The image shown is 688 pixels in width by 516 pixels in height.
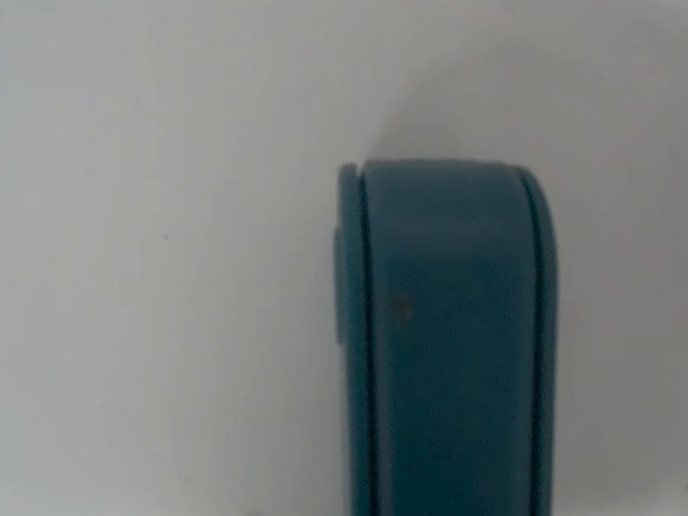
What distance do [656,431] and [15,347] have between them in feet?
0.355

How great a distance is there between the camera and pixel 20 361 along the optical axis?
101 millimetres

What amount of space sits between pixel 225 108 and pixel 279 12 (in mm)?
16

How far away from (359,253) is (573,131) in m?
0.048

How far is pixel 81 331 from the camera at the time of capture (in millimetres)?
101

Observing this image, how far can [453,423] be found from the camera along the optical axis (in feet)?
0.241

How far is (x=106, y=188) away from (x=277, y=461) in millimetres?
49

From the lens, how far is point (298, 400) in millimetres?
104

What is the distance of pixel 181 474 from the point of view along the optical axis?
0.105 m

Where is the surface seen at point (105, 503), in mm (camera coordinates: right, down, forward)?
(-37, 37, 105)

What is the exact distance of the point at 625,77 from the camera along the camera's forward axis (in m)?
0.097

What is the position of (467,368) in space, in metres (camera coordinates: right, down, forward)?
(0.016, 0.013, 0.073)

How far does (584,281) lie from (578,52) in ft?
0.119

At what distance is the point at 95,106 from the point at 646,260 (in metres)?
0.092

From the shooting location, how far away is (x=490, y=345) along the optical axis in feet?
0.241

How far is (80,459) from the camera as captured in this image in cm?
10.3

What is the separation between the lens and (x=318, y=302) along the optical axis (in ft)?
0.336

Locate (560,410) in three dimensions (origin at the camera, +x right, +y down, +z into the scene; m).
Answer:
(0.040, 0.026, 0.105)
